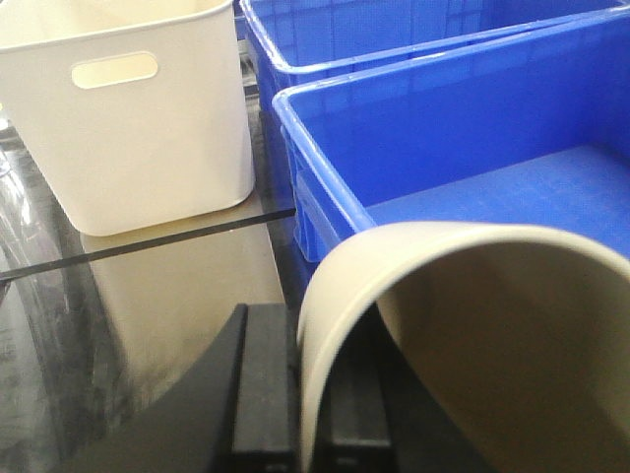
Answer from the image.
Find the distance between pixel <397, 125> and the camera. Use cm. Somewhere near 49.9 cm.
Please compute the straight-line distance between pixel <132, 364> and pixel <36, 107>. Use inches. My estimate is 10.0 in.
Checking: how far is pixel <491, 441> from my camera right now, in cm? About 13.8 cm.
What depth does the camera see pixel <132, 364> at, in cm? Roughly 43.0 cm.
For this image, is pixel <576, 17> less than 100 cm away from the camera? yes
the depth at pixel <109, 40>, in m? It's about 0.435 m away.
